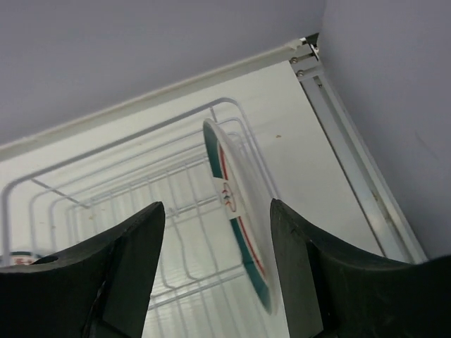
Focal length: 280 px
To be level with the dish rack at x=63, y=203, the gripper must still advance 6 inches.
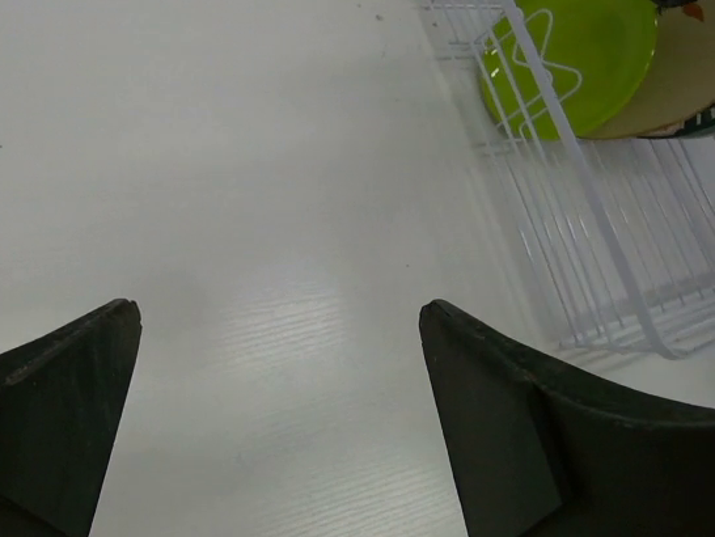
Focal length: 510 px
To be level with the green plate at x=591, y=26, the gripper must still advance 13 inches.
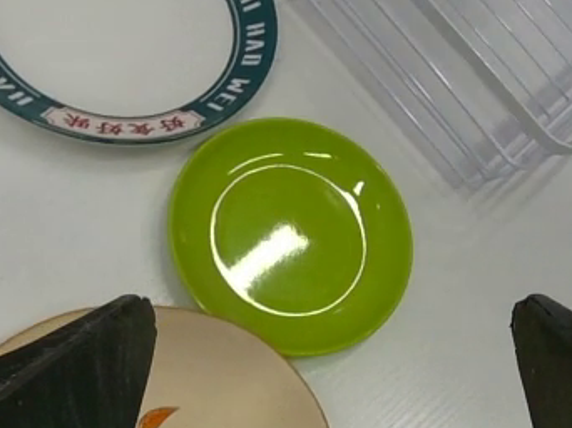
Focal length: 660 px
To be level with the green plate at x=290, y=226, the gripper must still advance 7 inches.
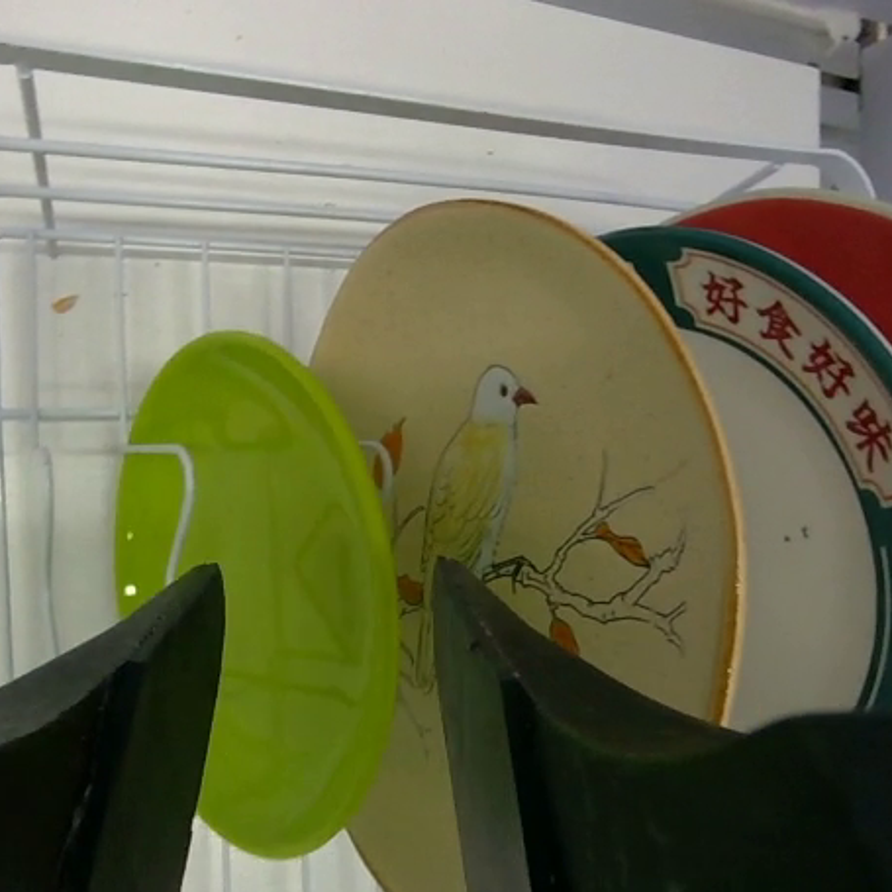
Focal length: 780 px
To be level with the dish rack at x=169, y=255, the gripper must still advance 7 inches.
